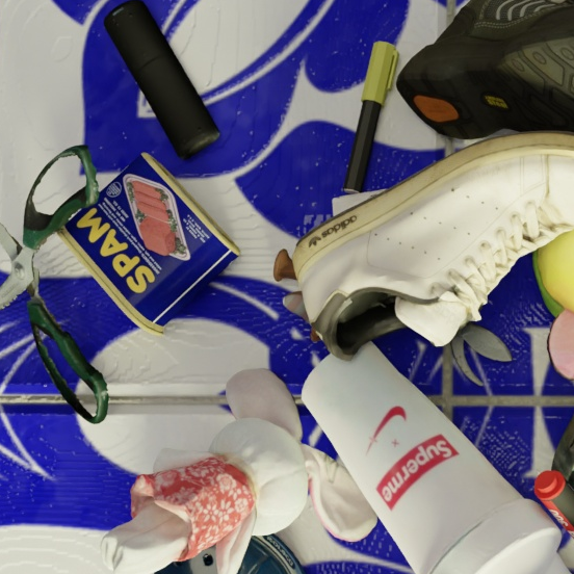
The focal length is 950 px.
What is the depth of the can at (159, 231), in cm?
74.7
